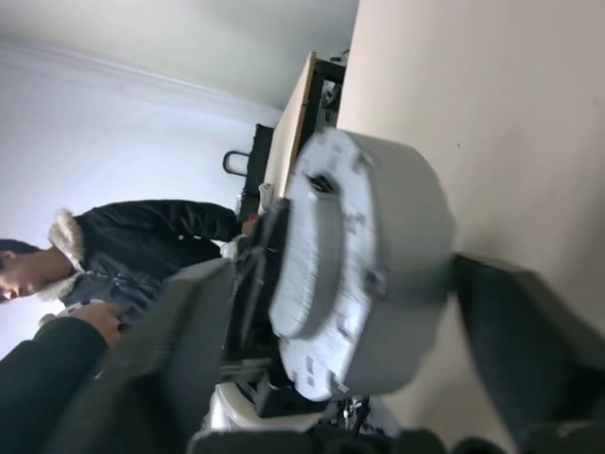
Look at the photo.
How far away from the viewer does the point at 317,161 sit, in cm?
about 13.4cm

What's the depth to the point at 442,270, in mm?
about 103mm

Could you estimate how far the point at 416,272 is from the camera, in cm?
about 10.0cm

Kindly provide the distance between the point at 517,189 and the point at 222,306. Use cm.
about 18.8cm

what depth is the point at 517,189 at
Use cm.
about 20.8cm

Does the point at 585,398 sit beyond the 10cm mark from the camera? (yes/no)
no

